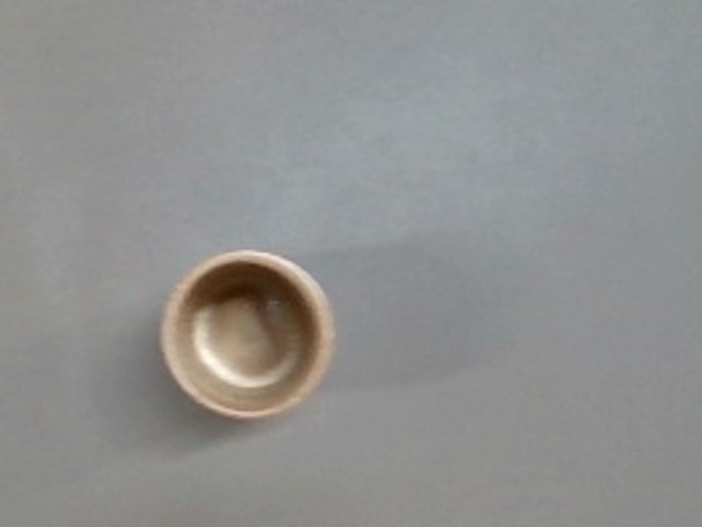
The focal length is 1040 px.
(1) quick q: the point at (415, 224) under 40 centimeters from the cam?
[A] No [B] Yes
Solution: [A]
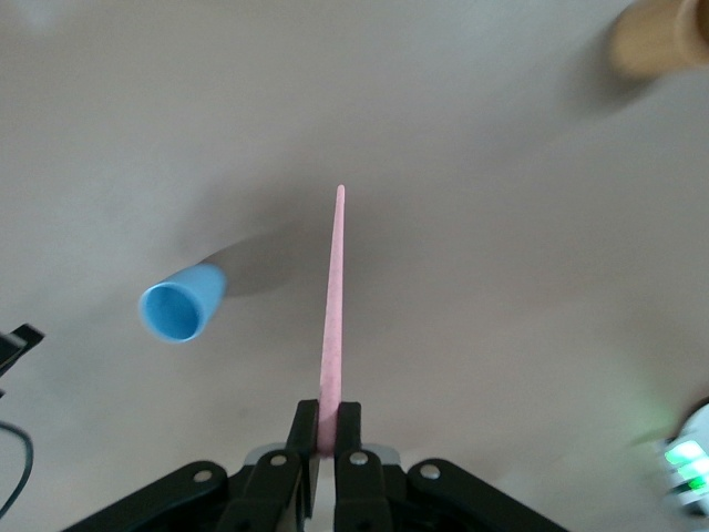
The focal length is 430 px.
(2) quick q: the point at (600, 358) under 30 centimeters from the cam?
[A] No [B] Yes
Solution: [A]
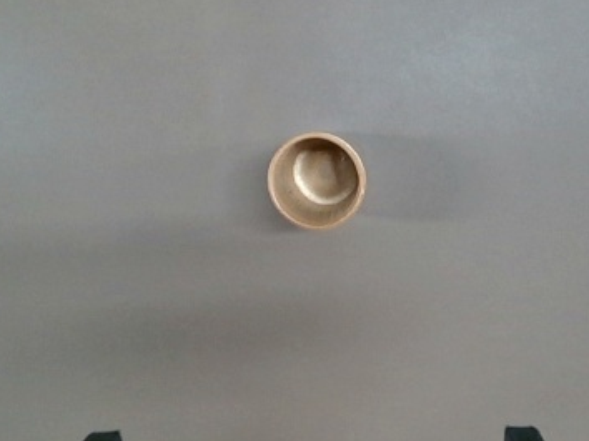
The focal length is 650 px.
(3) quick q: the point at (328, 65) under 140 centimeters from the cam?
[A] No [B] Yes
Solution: [B]
